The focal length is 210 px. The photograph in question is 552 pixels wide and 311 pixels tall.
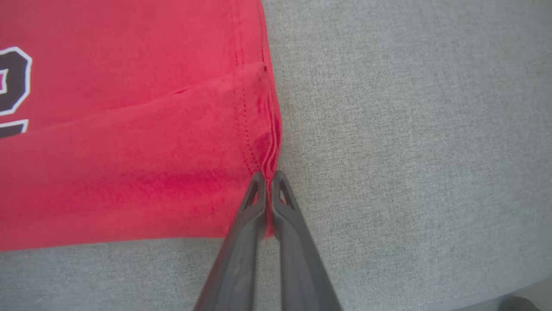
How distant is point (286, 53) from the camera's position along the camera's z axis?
12.7 centimetres

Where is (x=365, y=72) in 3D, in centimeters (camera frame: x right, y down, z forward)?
(5.4, -6.0, 12.7)

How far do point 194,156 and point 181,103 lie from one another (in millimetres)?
31

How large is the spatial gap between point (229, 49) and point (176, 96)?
0.138ft

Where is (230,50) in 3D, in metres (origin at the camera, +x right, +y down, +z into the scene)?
(-0.028, -0.072, 0.126)

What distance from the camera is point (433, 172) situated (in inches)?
4.82

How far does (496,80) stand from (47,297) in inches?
12.07

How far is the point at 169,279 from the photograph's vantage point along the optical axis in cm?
11.5

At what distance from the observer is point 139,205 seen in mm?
118

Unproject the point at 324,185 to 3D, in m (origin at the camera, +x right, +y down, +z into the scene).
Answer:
(0.027, 0.008, 0.120)

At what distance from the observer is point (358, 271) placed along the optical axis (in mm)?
117

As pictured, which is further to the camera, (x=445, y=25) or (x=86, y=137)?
(x=445, y=25)

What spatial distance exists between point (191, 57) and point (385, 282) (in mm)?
173

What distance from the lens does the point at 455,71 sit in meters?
0.130

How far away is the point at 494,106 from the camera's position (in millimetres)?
129

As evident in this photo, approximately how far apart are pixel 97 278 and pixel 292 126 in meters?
0.140

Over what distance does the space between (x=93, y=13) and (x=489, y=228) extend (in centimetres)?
27.3

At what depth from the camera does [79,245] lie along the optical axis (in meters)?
0.117

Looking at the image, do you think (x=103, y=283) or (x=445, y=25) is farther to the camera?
(x=445, y=25)

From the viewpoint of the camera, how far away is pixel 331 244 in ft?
0.383
